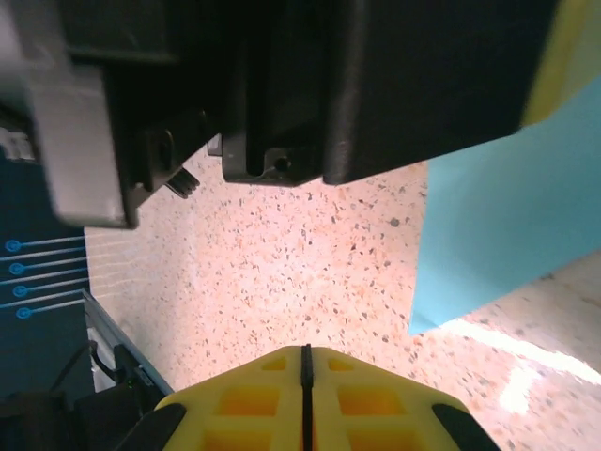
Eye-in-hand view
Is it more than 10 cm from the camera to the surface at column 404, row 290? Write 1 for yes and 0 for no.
1
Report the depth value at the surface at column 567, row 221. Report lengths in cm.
~9.4 cm
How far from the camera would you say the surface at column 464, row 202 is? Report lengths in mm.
~114 mm
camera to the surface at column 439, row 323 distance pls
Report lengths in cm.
~12.6 cm
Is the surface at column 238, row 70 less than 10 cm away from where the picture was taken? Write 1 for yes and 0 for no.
1
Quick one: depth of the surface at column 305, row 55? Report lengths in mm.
~69 mm
